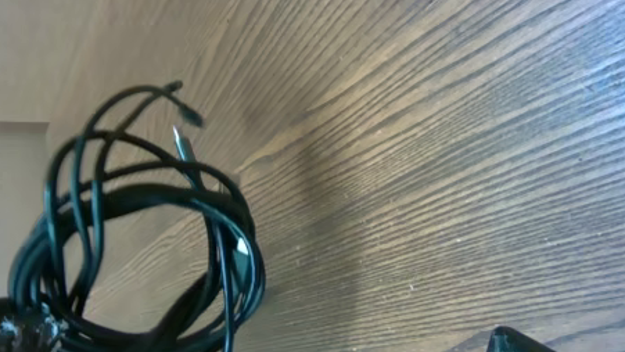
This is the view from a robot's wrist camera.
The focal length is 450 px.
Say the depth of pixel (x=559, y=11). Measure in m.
The depth is 0.201 m.

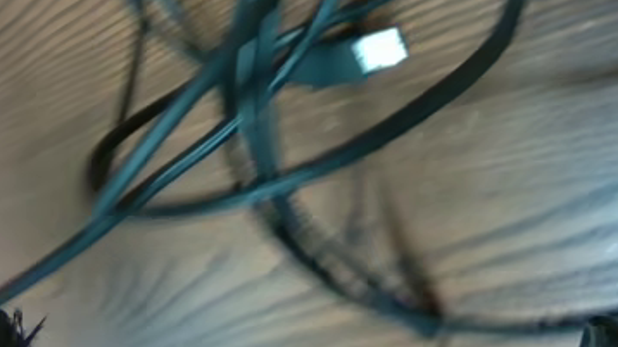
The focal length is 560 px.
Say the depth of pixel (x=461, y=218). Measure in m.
The depth is 0.198 m.

